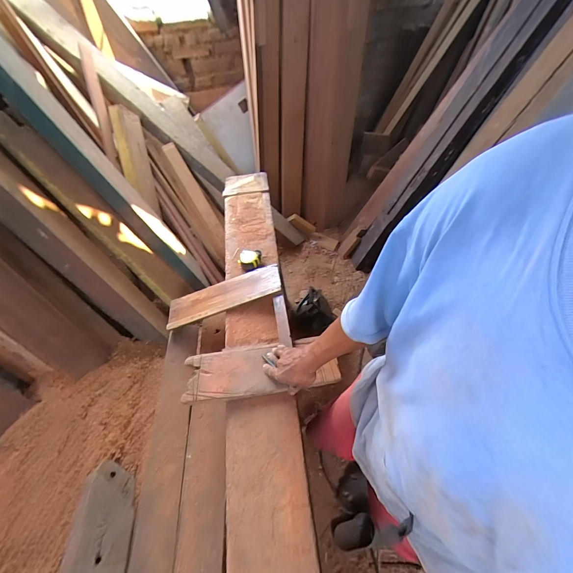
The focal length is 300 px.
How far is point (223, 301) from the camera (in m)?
0.949
